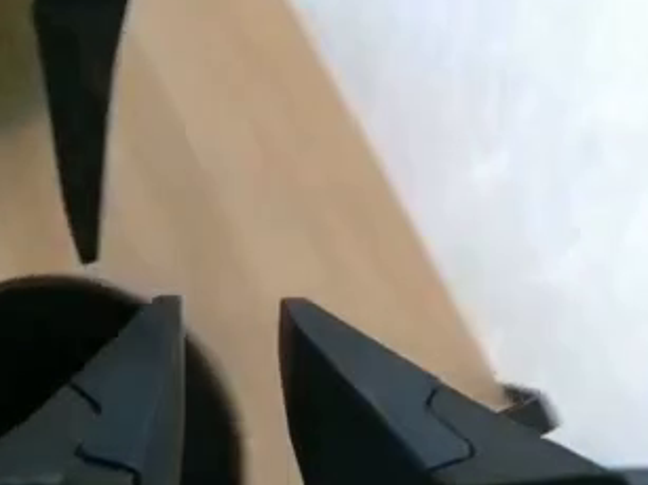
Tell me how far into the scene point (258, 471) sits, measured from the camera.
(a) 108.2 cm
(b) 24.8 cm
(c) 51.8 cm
b
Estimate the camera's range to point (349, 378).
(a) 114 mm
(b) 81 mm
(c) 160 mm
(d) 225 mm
b
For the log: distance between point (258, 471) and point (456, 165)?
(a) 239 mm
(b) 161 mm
a
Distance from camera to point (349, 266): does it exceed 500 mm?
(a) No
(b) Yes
a
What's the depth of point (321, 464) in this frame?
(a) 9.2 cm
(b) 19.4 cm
a
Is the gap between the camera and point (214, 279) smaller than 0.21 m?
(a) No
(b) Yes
a
